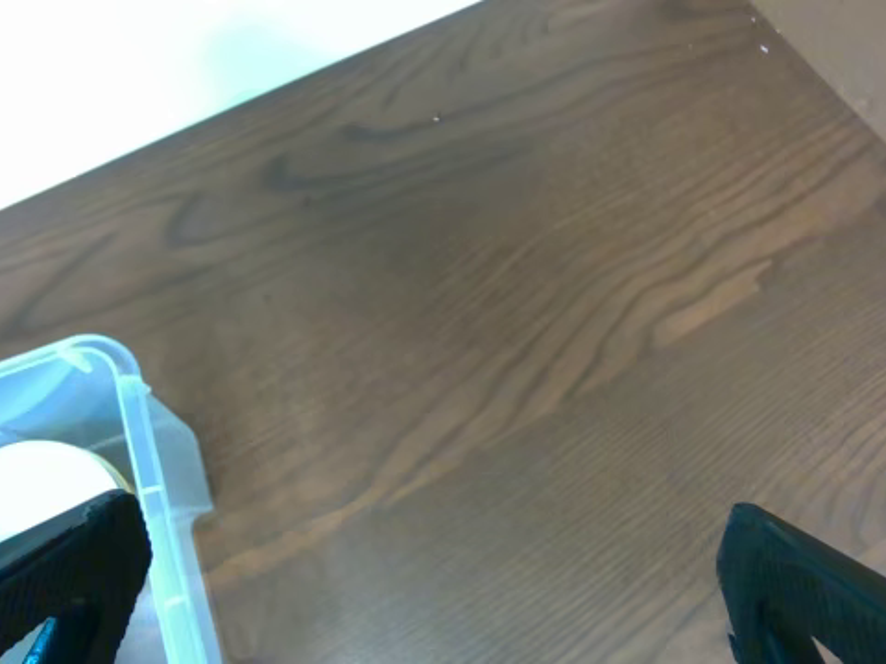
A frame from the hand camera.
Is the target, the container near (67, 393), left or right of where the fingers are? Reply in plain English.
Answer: To bring the tool in line with the container near (67, 393), nudge it left.
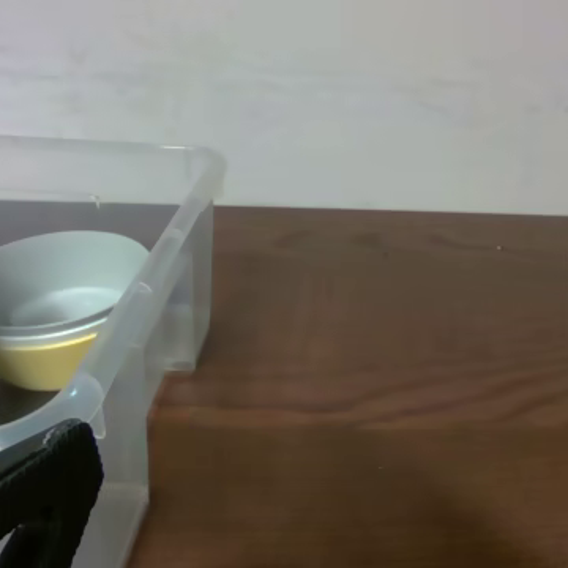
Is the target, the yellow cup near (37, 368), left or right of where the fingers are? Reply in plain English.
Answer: To bring the tool in line with the yellow cup near (37, 368), nudge it left.
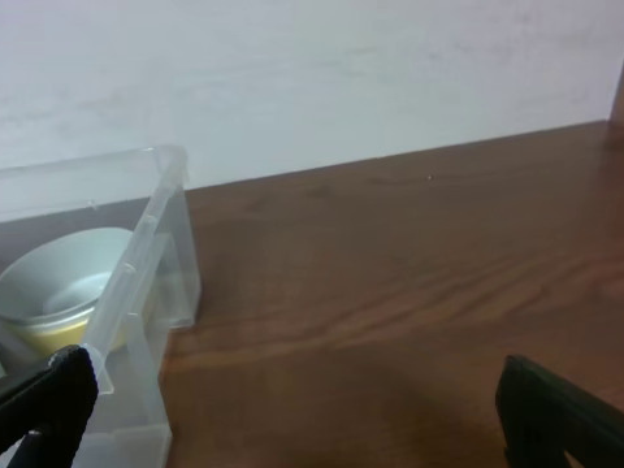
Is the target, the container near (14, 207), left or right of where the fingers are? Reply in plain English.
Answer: To bring the tool in line with the container near (14, 207), nudge it left.
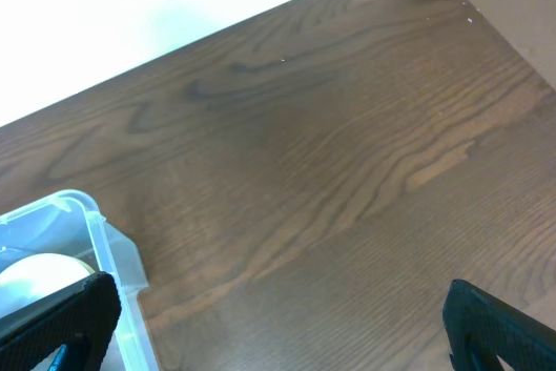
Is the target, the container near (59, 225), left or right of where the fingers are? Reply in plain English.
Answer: To bring the tool in line with the container near (59, 225), nudge it left.
